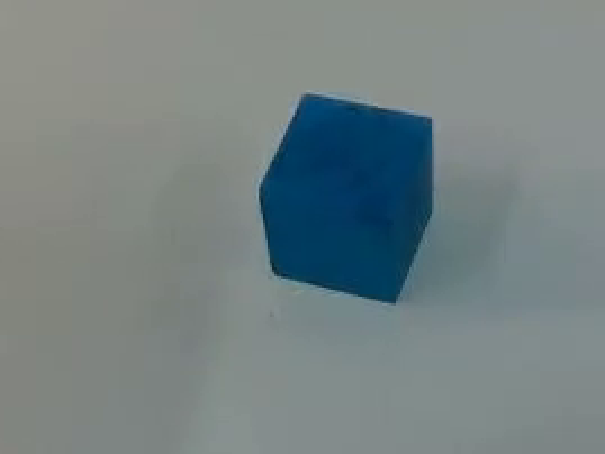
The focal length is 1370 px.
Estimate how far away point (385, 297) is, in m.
0.49
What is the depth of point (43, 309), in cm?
50.7
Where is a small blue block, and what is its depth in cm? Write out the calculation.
Pixel: (349, 174)
Edges: (325, 287), (368, 106)
Span in pixels = √((368 − 325)² + (287 − 106)²) = 186 px
True span ≈ 6.6 cm
Distance from the camera = focal length × true span / span in pixels = 1370 × 6.6 / 186 = 48.6 cm
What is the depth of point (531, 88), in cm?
53.9
